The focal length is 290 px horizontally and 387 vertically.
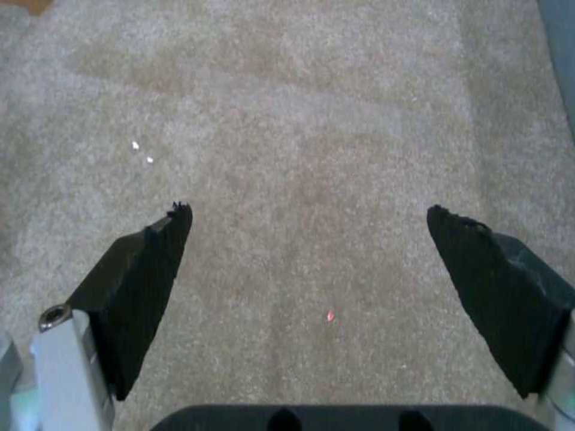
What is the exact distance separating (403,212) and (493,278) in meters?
0.258

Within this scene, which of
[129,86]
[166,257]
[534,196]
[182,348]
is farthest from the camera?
[129,86]

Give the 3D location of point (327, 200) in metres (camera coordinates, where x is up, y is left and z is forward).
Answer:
(0.015, -0.046, 0.340)

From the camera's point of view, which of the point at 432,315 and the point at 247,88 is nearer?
the point at 432,315

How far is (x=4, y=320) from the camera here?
28.1 cm

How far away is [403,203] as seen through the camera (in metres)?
0.340

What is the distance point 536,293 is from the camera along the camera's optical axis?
2.91 inches

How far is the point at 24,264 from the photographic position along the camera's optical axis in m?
0.304

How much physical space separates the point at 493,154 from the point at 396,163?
0.425 ft

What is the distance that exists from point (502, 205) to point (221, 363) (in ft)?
1.111

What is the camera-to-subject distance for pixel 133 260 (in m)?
0.081

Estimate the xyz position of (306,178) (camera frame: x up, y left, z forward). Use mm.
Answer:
(36, -22, 352)

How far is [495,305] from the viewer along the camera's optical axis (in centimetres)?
8.7

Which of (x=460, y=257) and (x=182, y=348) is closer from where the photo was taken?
(x=460, y=257)

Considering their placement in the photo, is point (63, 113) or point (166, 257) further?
point (63, 113)

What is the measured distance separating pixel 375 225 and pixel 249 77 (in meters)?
0.240

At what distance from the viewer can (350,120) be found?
39.0 centimetres

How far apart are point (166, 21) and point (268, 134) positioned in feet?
0.822

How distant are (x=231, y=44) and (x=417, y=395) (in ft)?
1.391

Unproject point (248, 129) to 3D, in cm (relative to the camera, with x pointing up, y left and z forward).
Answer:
(8.7, 5.1, 38.2)

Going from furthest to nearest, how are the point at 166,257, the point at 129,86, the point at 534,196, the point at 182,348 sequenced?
1. the point at 129,86
2. the point at 534,196
3. the point at 182,348
4. the point at 166,257

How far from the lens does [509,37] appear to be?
1.534 ft

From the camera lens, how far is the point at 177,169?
0.355m
